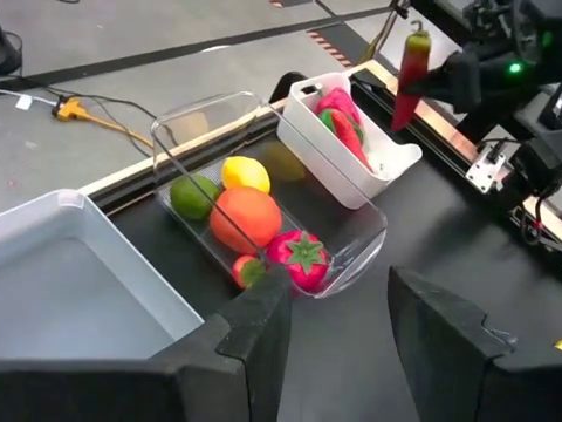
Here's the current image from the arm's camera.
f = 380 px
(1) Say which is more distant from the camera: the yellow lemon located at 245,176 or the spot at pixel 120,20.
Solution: spot at pixel 120,20
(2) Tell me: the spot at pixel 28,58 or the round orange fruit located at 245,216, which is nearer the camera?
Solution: round orange fruit located at 245,216
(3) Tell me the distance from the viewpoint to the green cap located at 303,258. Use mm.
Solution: 393
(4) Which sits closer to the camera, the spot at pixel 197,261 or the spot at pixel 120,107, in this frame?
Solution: spot at pixel 197,261
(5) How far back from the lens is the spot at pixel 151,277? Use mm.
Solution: 334
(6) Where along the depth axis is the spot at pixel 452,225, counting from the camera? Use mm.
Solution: 624
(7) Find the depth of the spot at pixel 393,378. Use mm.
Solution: 421
